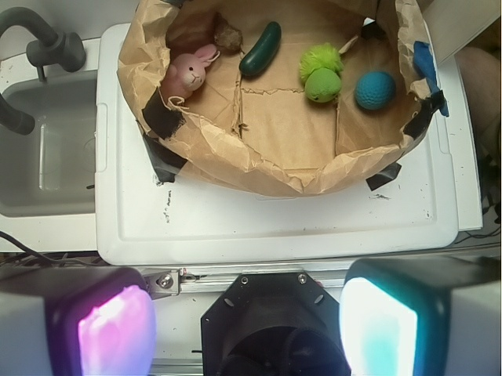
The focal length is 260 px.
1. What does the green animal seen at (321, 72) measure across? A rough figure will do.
0.04m.
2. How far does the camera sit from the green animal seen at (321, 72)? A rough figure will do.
0.26m.
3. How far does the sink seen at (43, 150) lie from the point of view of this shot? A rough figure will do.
0.37m.
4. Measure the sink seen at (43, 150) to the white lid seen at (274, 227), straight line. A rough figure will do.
0.36m.
